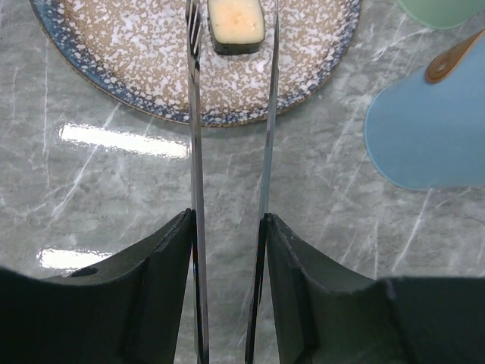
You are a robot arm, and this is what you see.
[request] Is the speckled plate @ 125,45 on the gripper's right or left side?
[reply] Relative to the end effector, the speckled plate @ 125,45 falls on the left.
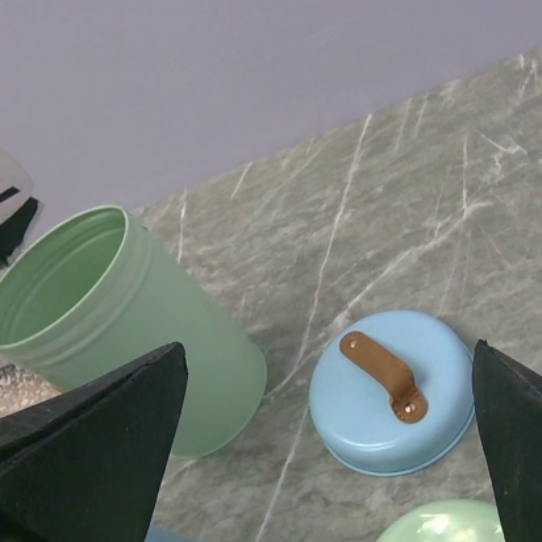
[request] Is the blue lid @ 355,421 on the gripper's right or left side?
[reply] Relative to the end effector, the blue lid @ 355,421 falls on the right.
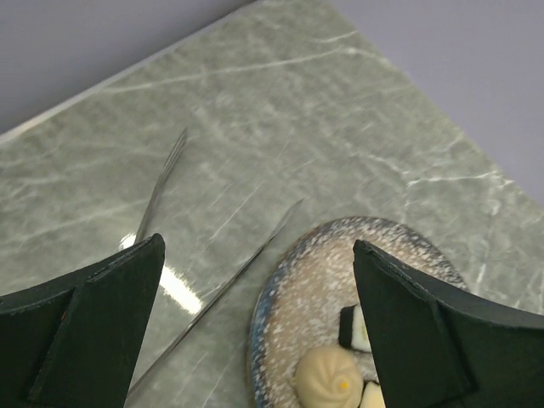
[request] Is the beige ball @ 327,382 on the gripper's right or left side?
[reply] Relative to the end effector, the beige ball @ 327,382 falls on the right.
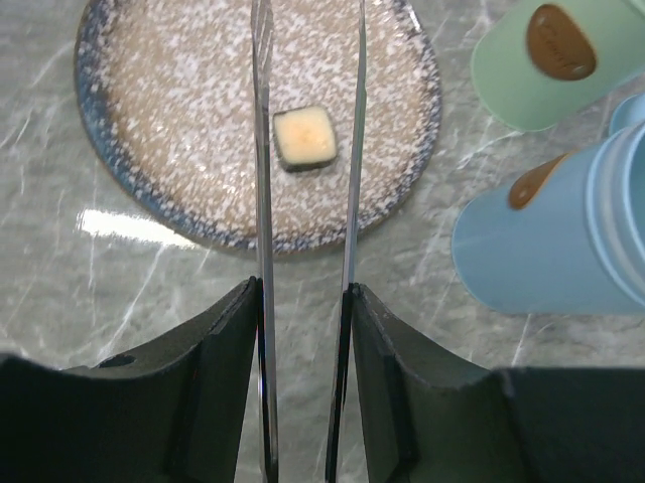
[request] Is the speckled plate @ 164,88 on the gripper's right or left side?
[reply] Relative to the end effector, the speckled plate @ 164,88 falls on the left.
